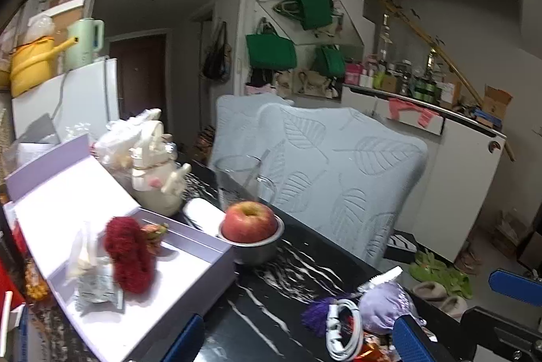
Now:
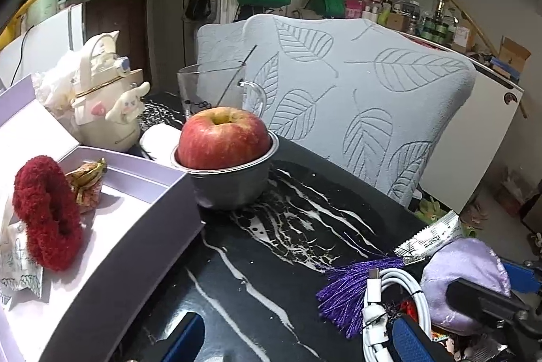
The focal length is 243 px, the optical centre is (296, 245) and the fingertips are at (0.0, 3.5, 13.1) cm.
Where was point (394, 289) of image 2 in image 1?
[347, 312]
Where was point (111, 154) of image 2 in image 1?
[167, 220]
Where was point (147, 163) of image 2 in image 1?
[197, 232]
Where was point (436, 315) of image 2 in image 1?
[364, 323]
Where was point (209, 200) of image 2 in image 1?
[241, 260]
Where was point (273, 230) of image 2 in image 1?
[278, 279]
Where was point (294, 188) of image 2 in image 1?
[293, 253]
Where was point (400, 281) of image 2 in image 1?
[347, 305]
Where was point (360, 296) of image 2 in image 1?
[326, 315]
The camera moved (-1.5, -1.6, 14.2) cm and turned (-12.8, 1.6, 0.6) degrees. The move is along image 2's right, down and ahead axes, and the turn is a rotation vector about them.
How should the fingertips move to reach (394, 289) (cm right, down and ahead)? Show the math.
Same point in image 1: (347, 312)
Lens distortion: too large to triangulate
Estimated depth ≈ 16.3 cm
Right of the camera ≈ 7.1 cm
Down from the camera ≈ 3.2 cm
Offset = (right, down, depth) - fingertips = (7.1, 3.2, 16.3) - (0.0, 3.5, 13.1) = (7.1, -0.3, 3.2) cm
If I closed now, would that point be between the fingertips? no
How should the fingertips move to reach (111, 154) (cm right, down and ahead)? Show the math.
Same point in image 1: (167, 220)
Lens distortion: too large to triangulate
Estimated depth ≈ 18.4 cm
Right of the camera ≈ -19.1 cm
Down from the camera ≈ -9.5 cm
Offset = (right, down, depth) - fingertips = (-19.1, -9.5, 18.4) - (0.0, 3.5, 13.1) = (-19.1, -13.0, 5.3) cm
If I closed now, would that point be between the fingertips? no
